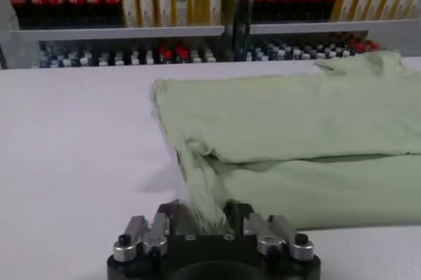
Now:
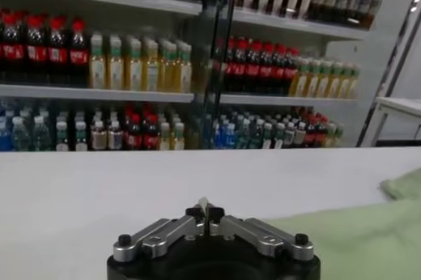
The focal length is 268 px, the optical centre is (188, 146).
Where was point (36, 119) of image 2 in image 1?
[82, 60]
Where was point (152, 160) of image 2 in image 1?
[159, 71]
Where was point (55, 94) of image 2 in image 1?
[94, 35]
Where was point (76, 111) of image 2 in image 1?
[116, 52]
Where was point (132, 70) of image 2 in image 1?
[161, 5]
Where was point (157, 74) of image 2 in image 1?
[186, 7]
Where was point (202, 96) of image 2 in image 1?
[231, 28]
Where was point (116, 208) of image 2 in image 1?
[123, 99]
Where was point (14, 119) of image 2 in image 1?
[64, 61]
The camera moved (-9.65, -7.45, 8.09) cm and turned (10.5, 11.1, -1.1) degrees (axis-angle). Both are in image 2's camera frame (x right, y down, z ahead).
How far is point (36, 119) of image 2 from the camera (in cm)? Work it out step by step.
Match in image 1: (82, 60)
Lens distortion: small
With the camera's turn undone = (82, 60) rotated by (-10.5, -11.1, 1.1) degrees = (24, 103)
Shift in y = 103 - 119 = -16 px
Pixels from centre = 103 - 146 = -43 px
Depth = (focal length · move down - pixels from centre · move ahead) / shift = (268 · (-7.45) - (-43) · 8.09) / (-16) = (-1996.6 - (-347.87)) / (-16) = -1648.73 / (-16) = 103.0 cm
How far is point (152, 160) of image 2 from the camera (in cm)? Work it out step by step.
Match in image 1: (159, 71)
Lens distortion: small
With the camera's turn undone = (159, 71) rotated by (-10.5, -11.1, 1.1) degrees = (107, 119)
Shift in x = 107 - 152 = -45 px
Pixels from centre = 107 - 188 = -81 px
Depth = (focal length · move right - pixels from centre · move ahead) / shift = (268 · (-9.65) - (-81) · 8.09) / (-45) = (-2586.2 - (-655.29)) / (-45) = -1930.91 / (-45) = 42.9 cm
